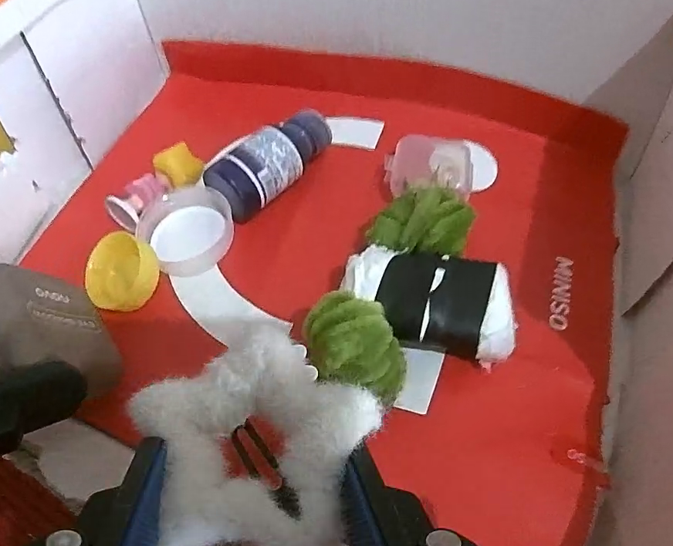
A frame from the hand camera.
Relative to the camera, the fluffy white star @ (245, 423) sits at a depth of 5 inches.
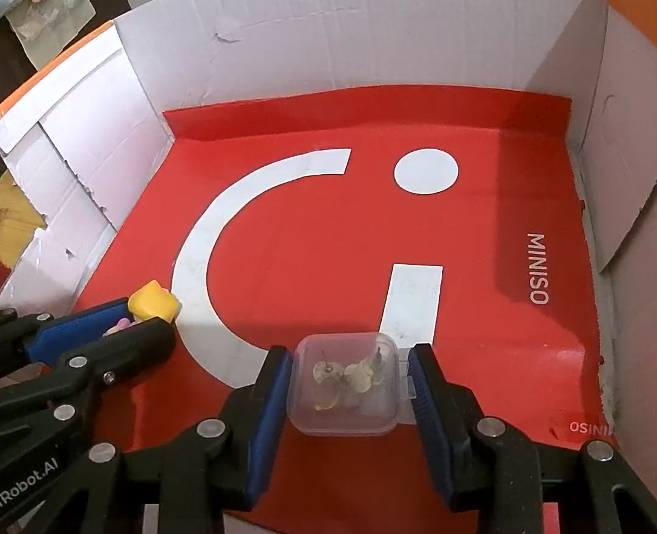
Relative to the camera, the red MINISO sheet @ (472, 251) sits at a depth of 6 inches.
